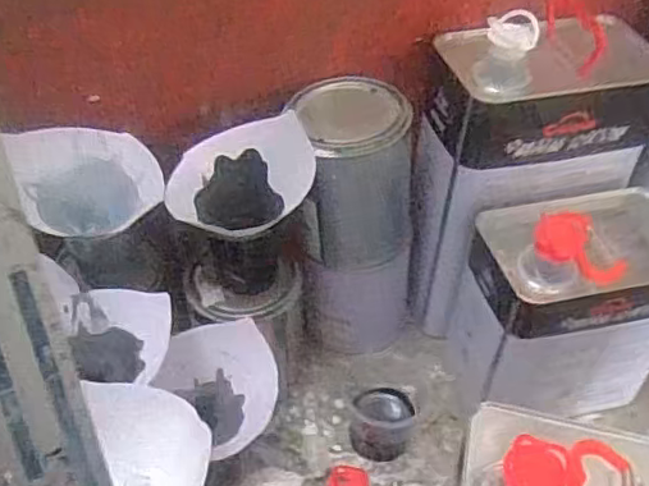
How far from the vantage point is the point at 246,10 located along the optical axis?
1.971 ft

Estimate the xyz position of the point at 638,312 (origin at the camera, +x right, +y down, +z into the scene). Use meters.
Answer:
(0.251, 0.056, 0.608)

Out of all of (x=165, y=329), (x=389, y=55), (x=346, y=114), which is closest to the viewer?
(x=165, y=329)

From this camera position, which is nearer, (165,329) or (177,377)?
(165,329)

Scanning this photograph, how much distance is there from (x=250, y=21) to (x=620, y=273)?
1.177 ft

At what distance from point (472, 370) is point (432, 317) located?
0.083 metres

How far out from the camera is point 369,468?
2.170ft

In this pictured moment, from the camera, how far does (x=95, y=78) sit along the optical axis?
1.950 ft

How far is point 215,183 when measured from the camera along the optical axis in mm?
616

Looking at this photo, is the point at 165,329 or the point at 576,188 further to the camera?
the point at 576,188

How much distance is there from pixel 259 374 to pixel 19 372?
1.316 feet

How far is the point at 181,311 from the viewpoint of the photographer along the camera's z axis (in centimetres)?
64.3

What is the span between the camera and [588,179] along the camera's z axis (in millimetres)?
672

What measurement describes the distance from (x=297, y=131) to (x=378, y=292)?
0.207m

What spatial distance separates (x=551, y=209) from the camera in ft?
2.203

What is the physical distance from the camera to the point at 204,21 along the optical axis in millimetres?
593

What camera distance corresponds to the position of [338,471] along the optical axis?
653 mm

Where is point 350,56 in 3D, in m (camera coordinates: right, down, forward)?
(0.022, -0.167, 0.670)

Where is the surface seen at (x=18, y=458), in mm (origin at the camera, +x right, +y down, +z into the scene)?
(-96, 68, 224)

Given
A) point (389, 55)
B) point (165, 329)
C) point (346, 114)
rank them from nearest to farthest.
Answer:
point (165, 329) < point (346, 114) < point (389, 55)

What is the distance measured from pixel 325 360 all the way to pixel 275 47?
0.306 metres

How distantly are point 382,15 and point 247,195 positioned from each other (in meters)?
0.197
